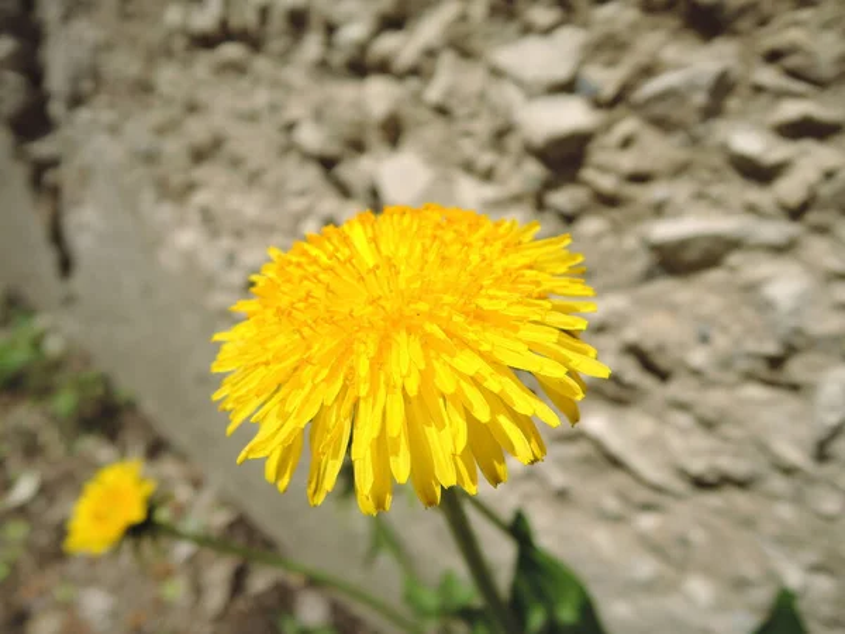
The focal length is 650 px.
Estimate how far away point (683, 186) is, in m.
0.12
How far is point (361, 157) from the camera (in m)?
0.16
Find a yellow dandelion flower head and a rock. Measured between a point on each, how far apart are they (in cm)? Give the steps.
Yellow dandelion flower head: at (409, 351), depth ≈ 7.6 cm
Rock: at (711, 238), depth ≈ 11.4 cm
Offset across the image ≈ 5.5 cm
Depth offset = 11.4 − 7.6 = 3.8 cm
Straight-line distance = √(offset across the image² + depth offset²) = √(5.5² + 3.8²) = 6.7 cm
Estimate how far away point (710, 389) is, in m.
0.12
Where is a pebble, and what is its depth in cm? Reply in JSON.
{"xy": [685, 95], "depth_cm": 11.1}
